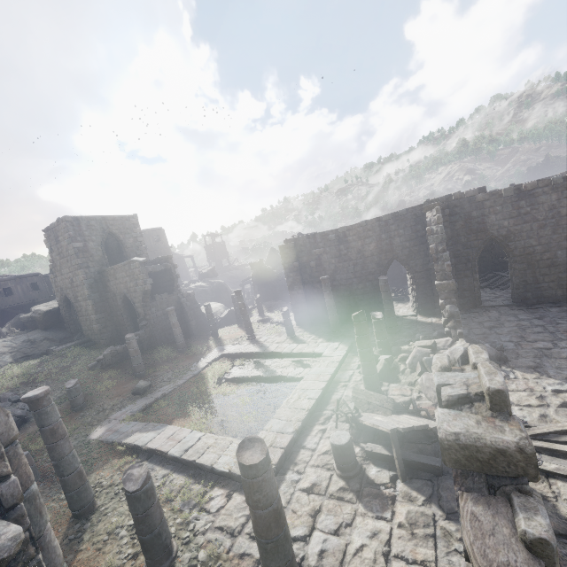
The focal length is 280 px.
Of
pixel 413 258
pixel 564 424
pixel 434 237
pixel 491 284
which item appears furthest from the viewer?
pixel 491 284

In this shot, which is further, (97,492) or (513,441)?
(97,492)

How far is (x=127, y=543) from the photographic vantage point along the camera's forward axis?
22.7 feet

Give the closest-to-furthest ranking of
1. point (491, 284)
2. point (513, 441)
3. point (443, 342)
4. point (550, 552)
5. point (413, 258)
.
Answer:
point (550, 552), point (513, 441), point (443, 342), point (413, 258), point (491, 284)

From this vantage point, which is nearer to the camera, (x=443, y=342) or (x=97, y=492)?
(x=97, y=492)

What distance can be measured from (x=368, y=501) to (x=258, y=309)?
23499 mm

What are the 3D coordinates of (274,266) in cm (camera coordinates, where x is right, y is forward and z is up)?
(-136, 4156, 253)

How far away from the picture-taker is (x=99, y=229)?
23.7 metres

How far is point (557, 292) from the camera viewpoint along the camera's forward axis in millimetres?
15211

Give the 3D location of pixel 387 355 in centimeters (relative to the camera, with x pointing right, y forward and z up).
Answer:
(457, 1245, -317)

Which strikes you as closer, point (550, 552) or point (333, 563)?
point (550, 552)

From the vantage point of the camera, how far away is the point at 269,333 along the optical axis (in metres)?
22.2

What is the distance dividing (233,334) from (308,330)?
22.2 feet

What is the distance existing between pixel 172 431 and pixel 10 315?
1315 inches

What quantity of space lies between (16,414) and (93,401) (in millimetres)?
3123

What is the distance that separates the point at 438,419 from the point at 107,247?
33.4m

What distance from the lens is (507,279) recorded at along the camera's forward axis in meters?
20.9

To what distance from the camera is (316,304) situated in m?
21.8

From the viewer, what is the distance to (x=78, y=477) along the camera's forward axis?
7984 mm

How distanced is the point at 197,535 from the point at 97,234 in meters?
23.6

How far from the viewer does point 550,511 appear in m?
5.57

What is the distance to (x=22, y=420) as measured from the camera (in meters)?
13.5

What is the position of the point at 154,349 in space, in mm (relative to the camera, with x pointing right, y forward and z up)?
(-9392, 20656, -4809)
